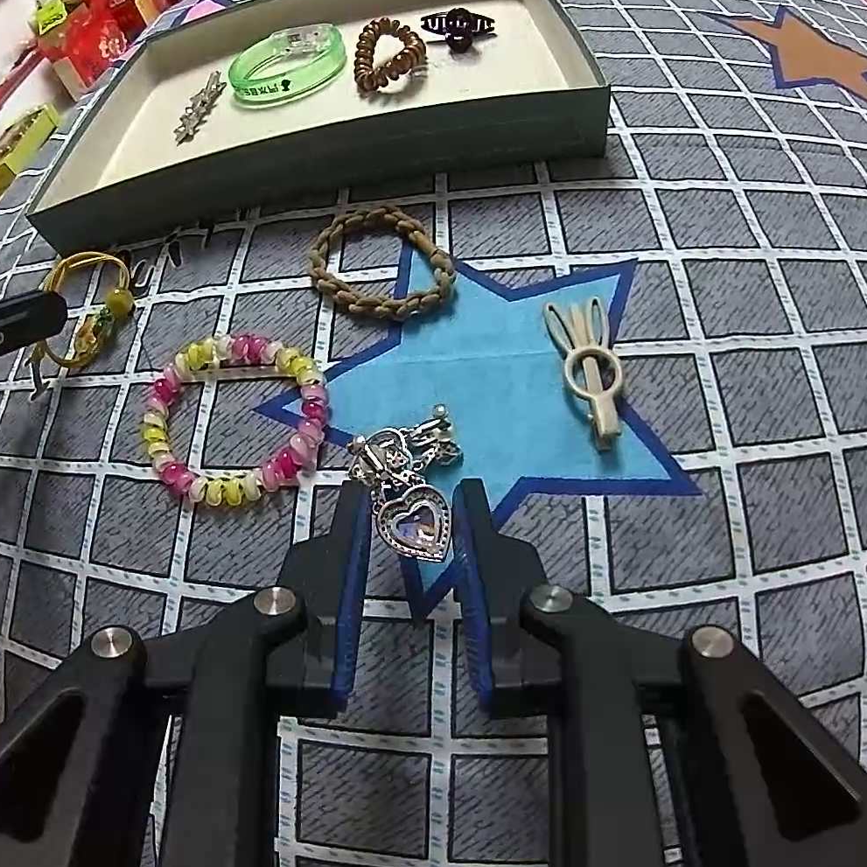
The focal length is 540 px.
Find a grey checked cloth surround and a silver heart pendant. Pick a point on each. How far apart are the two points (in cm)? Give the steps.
Grey checked cloth surround: pixel (856, 337), depth ≈ 14.6 cm
Silver heart pendant: pixel (414, 522), depth ≈ 12.8 cm
Gap across the image ≈ 17.0 cm
Depth gap = 14.6 − 12.8 = 1.8 cm
Straight-line distance = √(gap across the image² + depth gap²) = √(17.0² + 1.8²) = 17.1 cm
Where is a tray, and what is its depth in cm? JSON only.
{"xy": [526, 95], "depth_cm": 18.5}
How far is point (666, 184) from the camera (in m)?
0.196
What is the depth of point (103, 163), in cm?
29.0
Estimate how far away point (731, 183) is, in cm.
19.1
